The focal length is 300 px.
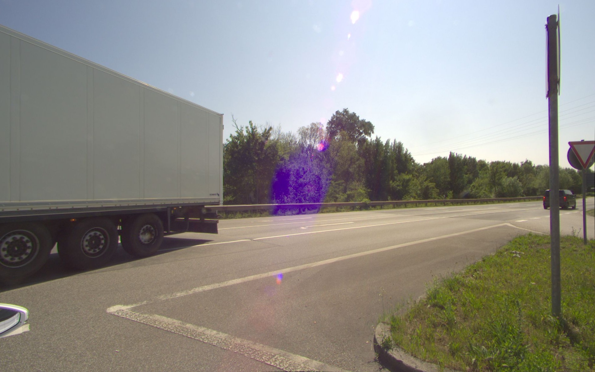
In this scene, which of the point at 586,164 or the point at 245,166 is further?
the point at 245,166

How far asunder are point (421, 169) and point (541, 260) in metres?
68.7

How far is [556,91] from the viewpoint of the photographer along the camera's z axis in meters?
3.09

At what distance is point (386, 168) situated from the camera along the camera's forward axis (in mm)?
51547

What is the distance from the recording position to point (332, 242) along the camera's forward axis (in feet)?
31.3

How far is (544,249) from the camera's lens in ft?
25.5

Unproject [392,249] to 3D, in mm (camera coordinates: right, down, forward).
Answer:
(2610, 1516, 8385)

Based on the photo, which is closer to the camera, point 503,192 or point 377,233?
point 377,233

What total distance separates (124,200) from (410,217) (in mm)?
16793

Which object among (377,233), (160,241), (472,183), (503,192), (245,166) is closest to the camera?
(160,241)

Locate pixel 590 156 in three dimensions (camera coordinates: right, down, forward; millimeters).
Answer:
(7810, -906, 8120)

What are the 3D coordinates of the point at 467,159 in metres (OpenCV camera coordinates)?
(42.42, -7.64, 75.99)

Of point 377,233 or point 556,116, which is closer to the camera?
point 556,116

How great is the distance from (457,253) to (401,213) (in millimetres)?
16417

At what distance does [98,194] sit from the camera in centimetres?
616

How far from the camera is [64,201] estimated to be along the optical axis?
554cm

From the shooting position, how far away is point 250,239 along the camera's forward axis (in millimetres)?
10285

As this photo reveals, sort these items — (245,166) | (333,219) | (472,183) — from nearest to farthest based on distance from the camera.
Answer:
(333,219) < (245,166) < (472,183)

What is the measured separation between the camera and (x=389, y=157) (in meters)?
52.5

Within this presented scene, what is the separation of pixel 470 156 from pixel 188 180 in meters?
82.2

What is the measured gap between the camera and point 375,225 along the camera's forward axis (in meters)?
14.6

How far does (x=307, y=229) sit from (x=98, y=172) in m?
8.43

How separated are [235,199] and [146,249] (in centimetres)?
1921
